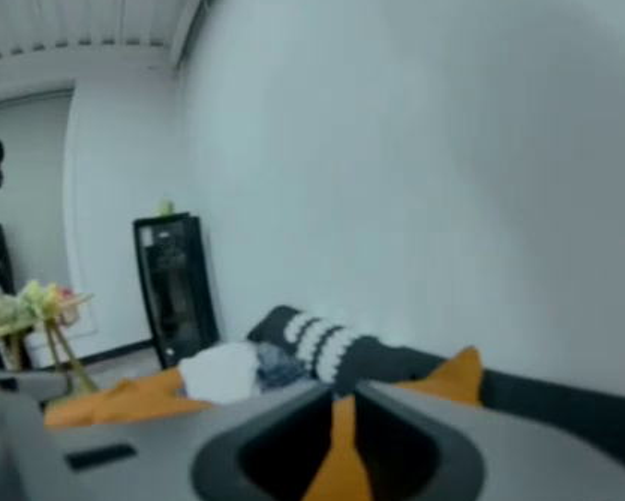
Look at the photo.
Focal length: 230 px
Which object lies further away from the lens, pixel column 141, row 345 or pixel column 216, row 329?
Pixel column 141, row 345.

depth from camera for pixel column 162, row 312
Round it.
1.3 m.

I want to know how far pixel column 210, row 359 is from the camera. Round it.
0.4 m.

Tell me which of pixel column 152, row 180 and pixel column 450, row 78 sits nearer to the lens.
Pixel column 450, row 78.

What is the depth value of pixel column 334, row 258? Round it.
0.4 m.

